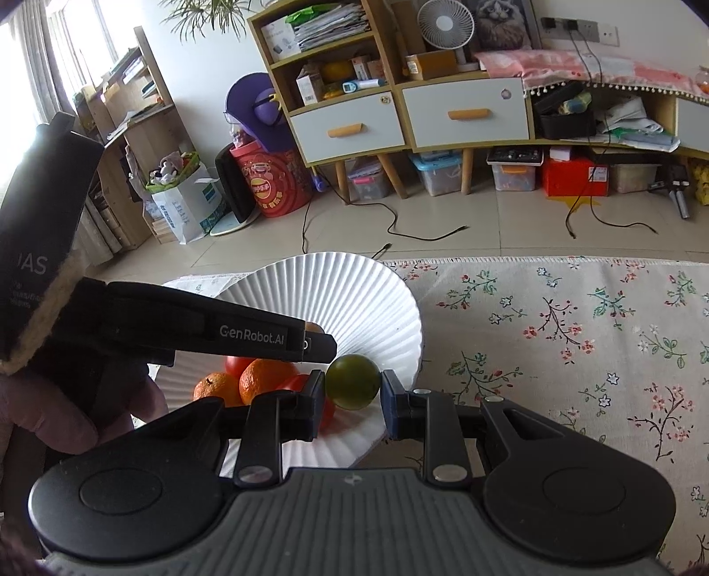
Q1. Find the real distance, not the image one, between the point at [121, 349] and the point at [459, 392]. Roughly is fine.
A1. about 7 inches

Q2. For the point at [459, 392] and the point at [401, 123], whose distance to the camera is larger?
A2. the point at [401, 123]

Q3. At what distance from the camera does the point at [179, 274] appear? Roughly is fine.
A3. about 51 inches

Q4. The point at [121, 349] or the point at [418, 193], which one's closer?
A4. the point at [121, 349]

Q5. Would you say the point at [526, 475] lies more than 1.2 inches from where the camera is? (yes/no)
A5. yes

